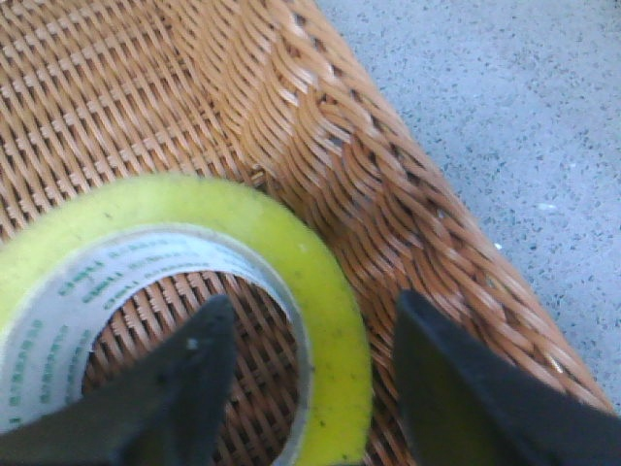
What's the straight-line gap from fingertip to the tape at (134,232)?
2.3 inches
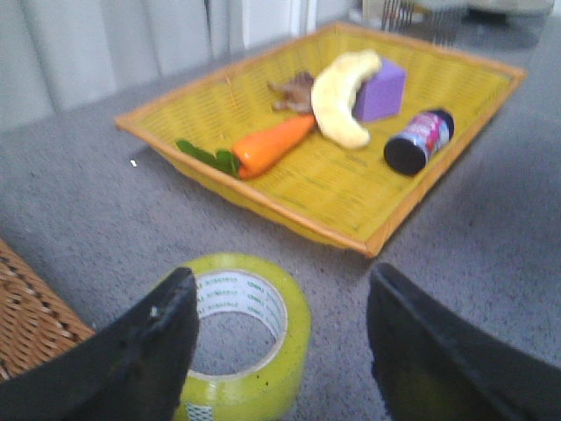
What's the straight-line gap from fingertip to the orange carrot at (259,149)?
13.0 inches
